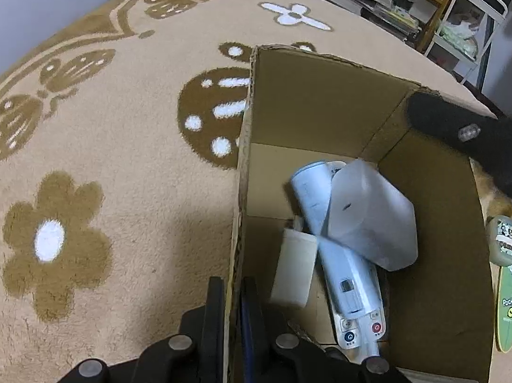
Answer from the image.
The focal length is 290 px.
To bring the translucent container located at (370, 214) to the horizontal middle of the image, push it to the left.
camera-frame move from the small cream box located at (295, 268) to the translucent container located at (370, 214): 0.044 metres to the right, 0.033 metres up and 0.014 metres back
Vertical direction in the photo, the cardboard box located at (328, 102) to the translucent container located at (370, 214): down.
